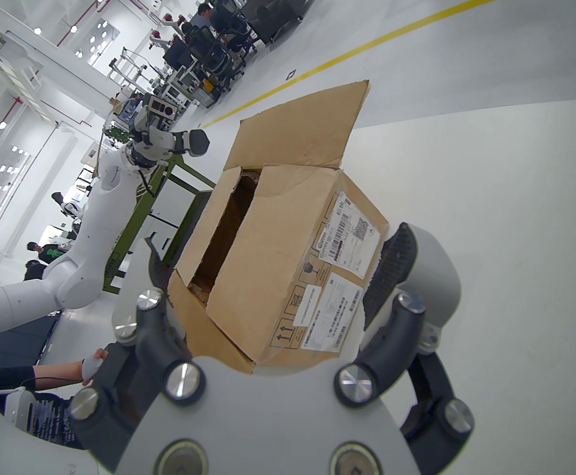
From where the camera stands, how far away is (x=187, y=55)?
3428mm

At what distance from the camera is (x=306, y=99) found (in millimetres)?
328

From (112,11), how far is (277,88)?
5737 millimetres

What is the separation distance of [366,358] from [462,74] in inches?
60.69

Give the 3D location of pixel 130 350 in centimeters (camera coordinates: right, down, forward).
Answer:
(-5.3, 3.8, 7.3)

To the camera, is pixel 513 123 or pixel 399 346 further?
pixel 513 123

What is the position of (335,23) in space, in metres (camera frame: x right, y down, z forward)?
(0.503, -2.243, 2.168)

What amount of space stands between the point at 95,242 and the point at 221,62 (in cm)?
407.5

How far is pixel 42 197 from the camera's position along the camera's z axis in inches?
163.77

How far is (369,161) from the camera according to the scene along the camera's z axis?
0.43 meters

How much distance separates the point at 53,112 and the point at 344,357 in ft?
24.64

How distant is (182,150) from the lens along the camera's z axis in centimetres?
44.7

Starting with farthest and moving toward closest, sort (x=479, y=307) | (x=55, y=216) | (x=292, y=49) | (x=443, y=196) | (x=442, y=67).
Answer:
(x=55, y=216) > (x=292, y=49) > (x=442, y=67) > (x=443, y=196) > (x=479, y=307)

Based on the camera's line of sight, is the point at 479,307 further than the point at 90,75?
No

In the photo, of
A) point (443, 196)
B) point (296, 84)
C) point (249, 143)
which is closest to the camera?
point (443, 196)

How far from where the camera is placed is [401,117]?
1.19m

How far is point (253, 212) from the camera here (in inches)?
12.65

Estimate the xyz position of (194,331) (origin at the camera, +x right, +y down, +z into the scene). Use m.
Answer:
(-0.140, 0.138, 0.333)

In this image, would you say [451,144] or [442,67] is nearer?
[451,144]

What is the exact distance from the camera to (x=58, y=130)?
453.2 centimetres

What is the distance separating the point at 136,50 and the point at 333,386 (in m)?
7.30

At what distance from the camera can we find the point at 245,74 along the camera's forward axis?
11.286 ft
